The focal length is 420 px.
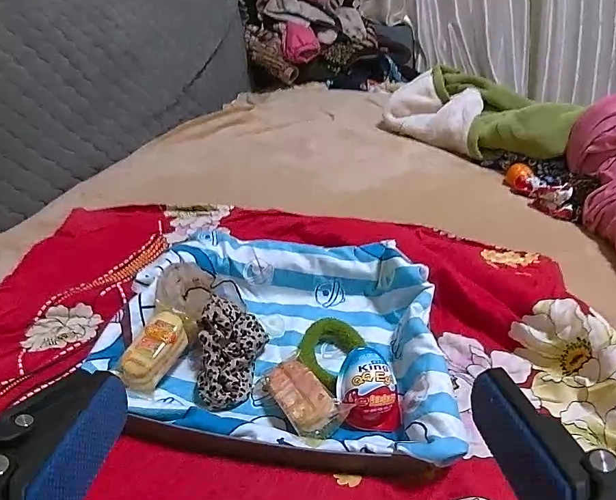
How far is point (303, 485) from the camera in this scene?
0.292 meters

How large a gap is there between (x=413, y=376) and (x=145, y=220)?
49.7 centimetres

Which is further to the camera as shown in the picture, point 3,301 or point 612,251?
point 612,251

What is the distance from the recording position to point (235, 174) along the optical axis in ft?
2.762

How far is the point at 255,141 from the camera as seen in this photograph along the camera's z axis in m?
1.034

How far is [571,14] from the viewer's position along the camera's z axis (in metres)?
1.888

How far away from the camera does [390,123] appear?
110.9 centimetres

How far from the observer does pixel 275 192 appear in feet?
2.506

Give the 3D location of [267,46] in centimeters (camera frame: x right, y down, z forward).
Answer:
(-17.4, -89.0, 168.3)

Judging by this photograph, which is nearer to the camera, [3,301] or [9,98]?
[3,301]

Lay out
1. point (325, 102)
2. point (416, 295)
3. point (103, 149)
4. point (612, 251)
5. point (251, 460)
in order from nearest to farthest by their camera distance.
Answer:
1. point (251, 460)
2. point (416, 295)
3. point (612, 251)
4. point (103, 149)
5. point (325, 102)

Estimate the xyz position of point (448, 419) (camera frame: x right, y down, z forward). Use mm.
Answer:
(106, 128, 288)

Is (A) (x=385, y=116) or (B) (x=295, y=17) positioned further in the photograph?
(B) (x=295, y=17)

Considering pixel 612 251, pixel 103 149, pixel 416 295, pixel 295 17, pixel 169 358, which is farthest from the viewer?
pixel 295 17

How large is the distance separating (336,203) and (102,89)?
703 mm

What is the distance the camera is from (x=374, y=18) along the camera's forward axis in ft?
7.476

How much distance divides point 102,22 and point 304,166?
695 millimetres

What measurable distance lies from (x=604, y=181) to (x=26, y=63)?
1.189 m

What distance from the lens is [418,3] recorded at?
212.6cm

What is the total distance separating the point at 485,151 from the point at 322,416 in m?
0.805

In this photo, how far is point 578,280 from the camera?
52.0 centimetres

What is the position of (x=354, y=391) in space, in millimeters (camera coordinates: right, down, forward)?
(38, 115, 328)

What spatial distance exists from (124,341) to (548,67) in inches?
104.76
